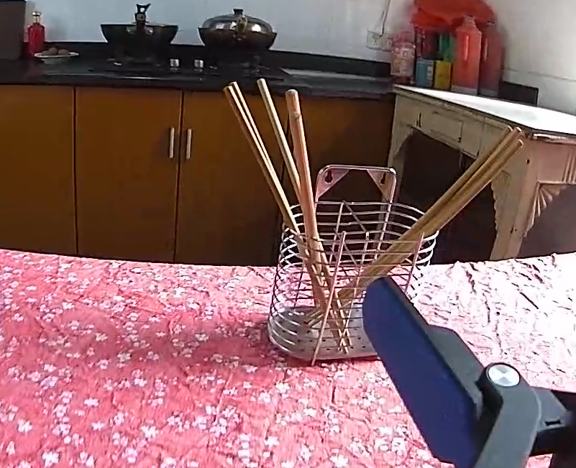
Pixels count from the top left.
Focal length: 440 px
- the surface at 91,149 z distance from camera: 1.38 meters
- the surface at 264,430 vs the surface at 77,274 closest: The surface at 264,430
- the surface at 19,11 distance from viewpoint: 1.51 meters
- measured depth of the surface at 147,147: 1.42 meters
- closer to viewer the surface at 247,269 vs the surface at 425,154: The surface at 247,269
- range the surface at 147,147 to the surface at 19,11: 0.97 meters
